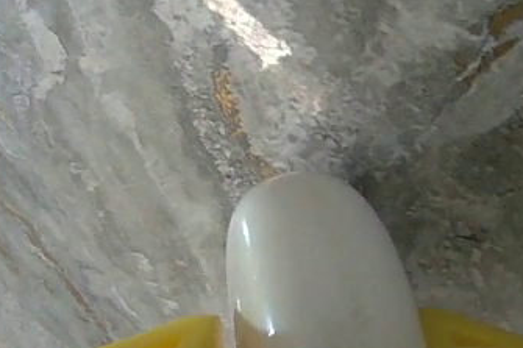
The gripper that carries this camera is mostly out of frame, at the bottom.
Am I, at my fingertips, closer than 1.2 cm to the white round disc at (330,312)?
No

